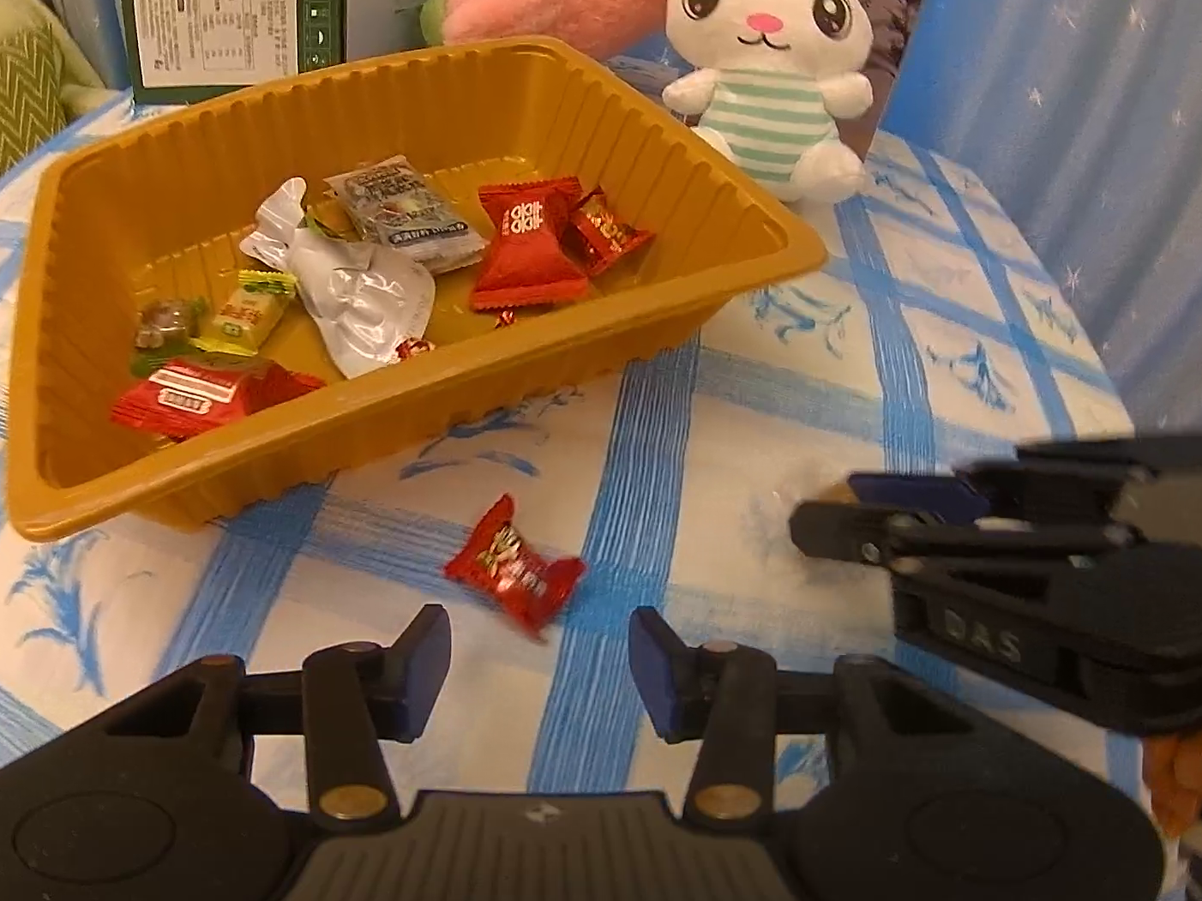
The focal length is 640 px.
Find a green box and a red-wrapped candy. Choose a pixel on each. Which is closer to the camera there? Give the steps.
Green box: at (232, 15), depth ≈ 32.1 cm
Red-wrapped candy: at (511, 565), depth ≈ 18.1 cm
Depths: 18.1 < 32.1
Closer to the camera: red-wrapped candy
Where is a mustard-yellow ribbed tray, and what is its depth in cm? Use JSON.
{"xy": [421, 428], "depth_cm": 20.9}
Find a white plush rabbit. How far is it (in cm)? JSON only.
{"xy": [773, 50], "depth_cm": 28.1}
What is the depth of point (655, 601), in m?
0.197
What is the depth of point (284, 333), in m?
0.241
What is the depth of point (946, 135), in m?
0.505
